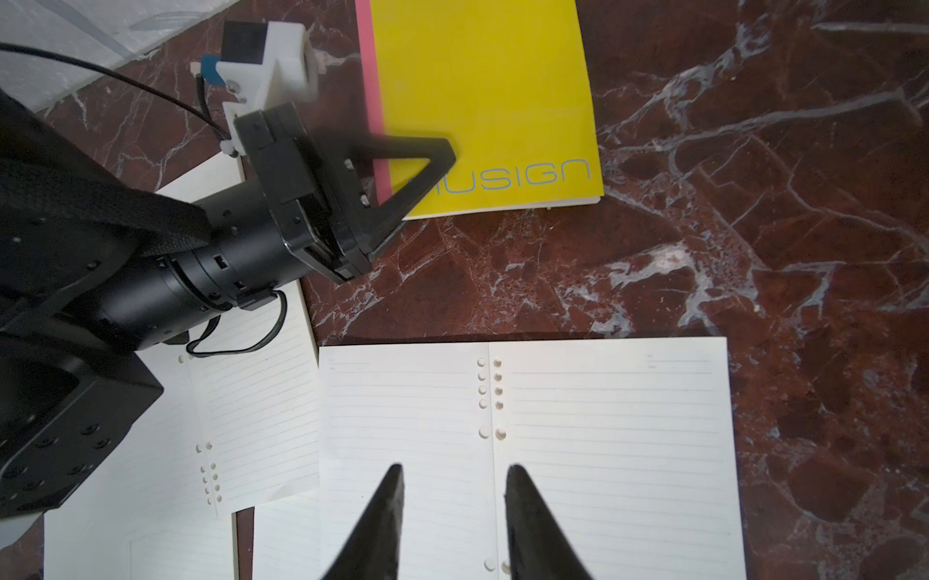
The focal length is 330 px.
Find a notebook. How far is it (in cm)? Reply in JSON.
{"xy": [611, 415], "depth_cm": 22.1}
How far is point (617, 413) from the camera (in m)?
0.220
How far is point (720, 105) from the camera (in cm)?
21.3
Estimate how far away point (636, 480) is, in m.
0.214
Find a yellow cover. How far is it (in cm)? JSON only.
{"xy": [475, 69], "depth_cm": 21.1}
